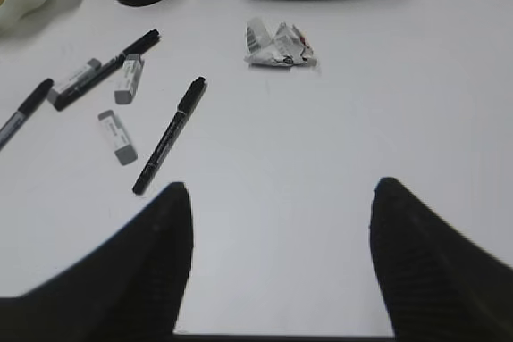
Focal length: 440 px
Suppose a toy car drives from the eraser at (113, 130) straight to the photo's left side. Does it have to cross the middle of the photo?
no

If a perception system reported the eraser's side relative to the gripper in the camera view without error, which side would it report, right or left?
left

